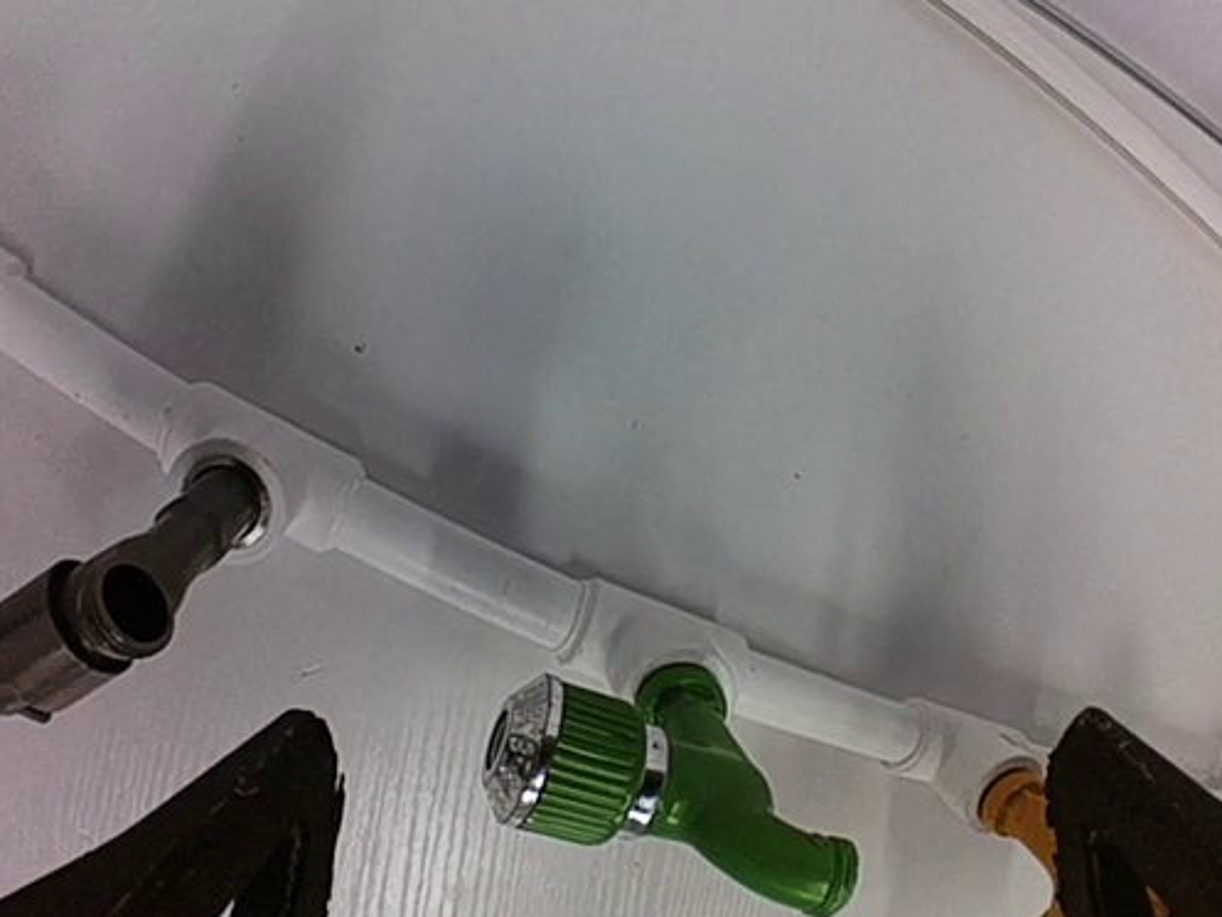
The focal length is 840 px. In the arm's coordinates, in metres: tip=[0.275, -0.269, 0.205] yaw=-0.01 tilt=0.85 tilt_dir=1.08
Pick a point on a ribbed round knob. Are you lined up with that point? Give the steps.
Ribbed round knob: pixel (581, 763)
Going straight down, the gripper lands at: (431, 638)
Error right in the picture: about 0.011 m
Error up in the picture: about -0.017 m
Picture right, in the arm's axes = (cos(yaw), sin(yaw)) = (cos(-0.01), sin(-0.01)) = (1.000, -0.010)
Picture up, in the arm's axes = (-sin(yaw), cos(yaw)) = (0.010, 1.000)
Move = error right * picture right + error up * picture up = 0.011 * (1.000, -0.010) + (-0.017) * (0.010, 1.000) = (0.011, -0.017) m
Goal = tip + move = (0.275, -0.269) + (0.011, -0.017) = (0.286, -0.286) m
Length of the move = sqrt(0.011^2 + (-0.017)^2) = 0.02025 m
Lined up (within 0.02 m)? 0.02025 >= 0.02, so no
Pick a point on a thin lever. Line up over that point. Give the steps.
Thin lever: pixel (97, 613)
Going straight down, the gripper lands at: (431, 638)
Error right in the picture: about -0.085 m
Error up in the picture: about 0.011 m
Picture right, in the arm's axes = (cos(yaw), sin(yaw)) = (cos(-0.01), sin(-0.01)) = (1.000, -0.010)
Picture up, in the arm's axes = (-sin(yaw), cos(yaw)) = (0.010, 1.000)
Move = error right * picture right + error up * picture up = -0.085 * (1.000, -0.010) + 0.011 * (0.010, 1.000) = (-0.085, 0.012) m
Goal = tip + move = (0.275, -0.269) + (-0.085, 0.012) = (0.190, -0.257) m
Length of the move = sqrt((-0.085)^2 + 0.012^2) = 0.086 m
Lined up before moving (within 0.02 m)? 0.086 >= 0.02, so no
